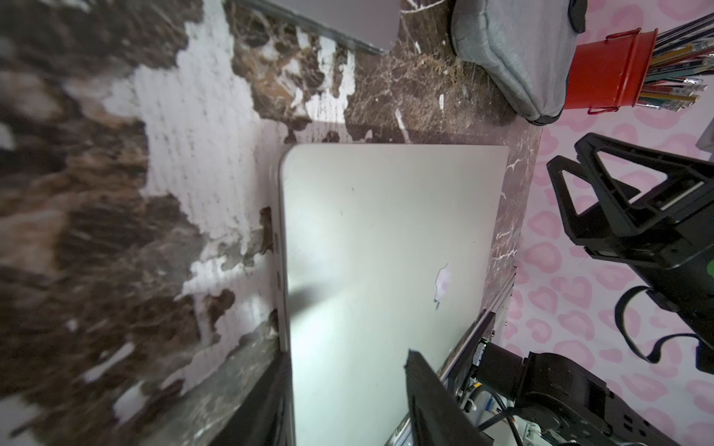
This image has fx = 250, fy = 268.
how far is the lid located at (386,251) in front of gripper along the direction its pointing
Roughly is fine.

57 millimetres more.

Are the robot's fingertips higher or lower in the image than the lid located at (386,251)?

The robot's fingertips are lower in the image.

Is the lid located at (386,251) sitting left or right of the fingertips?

Hmm, right.

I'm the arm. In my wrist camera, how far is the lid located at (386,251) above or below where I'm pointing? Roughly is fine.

A correction of 10 millimetres up.

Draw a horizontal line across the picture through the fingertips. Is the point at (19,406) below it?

Yes.

